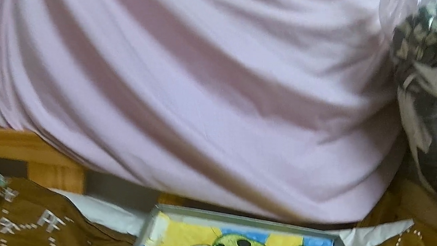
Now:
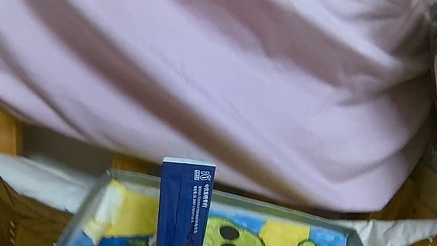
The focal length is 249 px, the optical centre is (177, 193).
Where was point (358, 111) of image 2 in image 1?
[335, 145]
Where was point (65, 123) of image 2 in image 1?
[127, 171]
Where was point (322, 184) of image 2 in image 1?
[309, 204]
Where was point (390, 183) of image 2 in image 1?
[369, 197]
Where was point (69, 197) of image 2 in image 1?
[129, 224]
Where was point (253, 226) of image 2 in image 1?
[260, 238]
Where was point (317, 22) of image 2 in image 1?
[296, 86]
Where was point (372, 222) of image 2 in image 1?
[355, 229]
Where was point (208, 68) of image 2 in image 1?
[222, 132]
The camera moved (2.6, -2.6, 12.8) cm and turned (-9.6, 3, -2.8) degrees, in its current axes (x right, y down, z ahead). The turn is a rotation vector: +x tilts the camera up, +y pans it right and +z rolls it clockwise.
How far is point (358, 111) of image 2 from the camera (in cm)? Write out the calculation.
Same point in image 1: (335, 145)
Lens distortion: too large to triangulate
Depth by eye ≈ 29.9 cm
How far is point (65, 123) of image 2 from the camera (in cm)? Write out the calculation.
Same point in image 1: (127, 171)
Lens distortion: too large to triangulate
Depth by eye ≈ 24.8 cm
